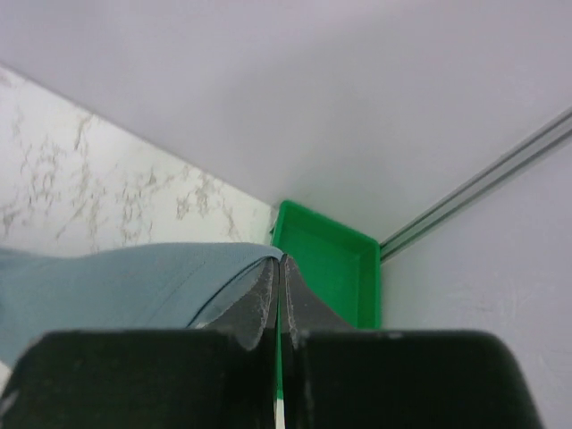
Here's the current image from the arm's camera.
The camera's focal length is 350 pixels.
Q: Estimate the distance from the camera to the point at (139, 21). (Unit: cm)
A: 54.5 centimeters from the camera.
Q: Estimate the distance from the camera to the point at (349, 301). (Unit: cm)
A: 74.0 centimeters from the camera.
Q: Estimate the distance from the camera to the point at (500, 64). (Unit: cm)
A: 46.5 centimeters from the camera.
